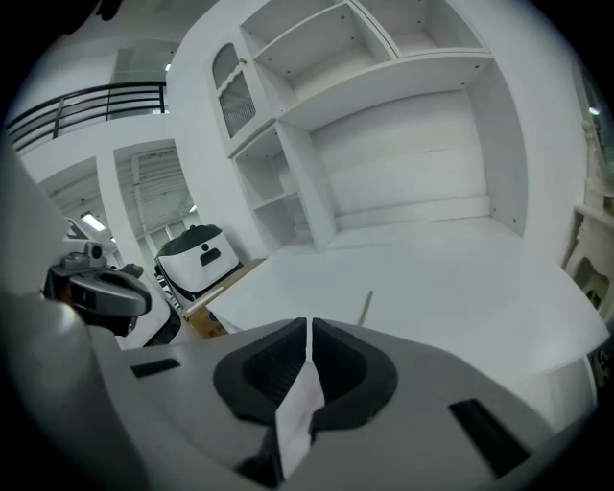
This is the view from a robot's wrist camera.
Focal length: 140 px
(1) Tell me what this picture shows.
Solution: A wide-angle view past a gripper with black fingers shows a white desk with a thin stick on it and white shelving above, with a railing and robot-like equipment off to the left.
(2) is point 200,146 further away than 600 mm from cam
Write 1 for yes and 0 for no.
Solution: 1
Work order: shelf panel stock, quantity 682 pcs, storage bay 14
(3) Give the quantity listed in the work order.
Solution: 682 pcs
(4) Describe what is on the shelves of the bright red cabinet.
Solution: The cabinet is white, not red, and its visible shelves look empty.
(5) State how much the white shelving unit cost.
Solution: The photo gives no way to tell what the shelving unit cost.
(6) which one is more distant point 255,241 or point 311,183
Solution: Point 255,241
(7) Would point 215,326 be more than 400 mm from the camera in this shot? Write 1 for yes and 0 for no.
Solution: 1
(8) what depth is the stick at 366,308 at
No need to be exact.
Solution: 252 mm
